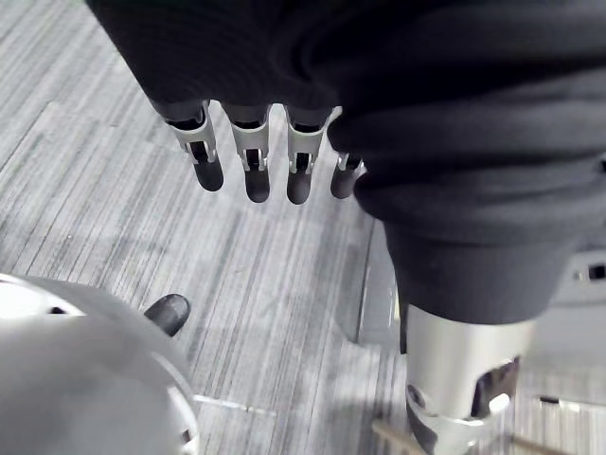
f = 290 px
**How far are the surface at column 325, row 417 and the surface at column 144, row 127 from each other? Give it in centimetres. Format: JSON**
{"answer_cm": 70.7}

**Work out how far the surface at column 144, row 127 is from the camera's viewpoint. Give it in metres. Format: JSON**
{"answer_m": 0.609}

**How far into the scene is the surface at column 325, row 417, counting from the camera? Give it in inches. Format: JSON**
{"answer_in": 22.4}

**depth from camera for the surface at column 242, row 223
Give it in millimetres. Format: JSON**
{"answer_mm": 624}

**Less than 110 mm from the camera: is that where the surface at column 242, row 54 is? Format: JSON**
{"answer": true}

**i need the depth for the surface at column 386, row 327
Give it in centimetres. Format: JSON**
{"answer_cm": 64.2}

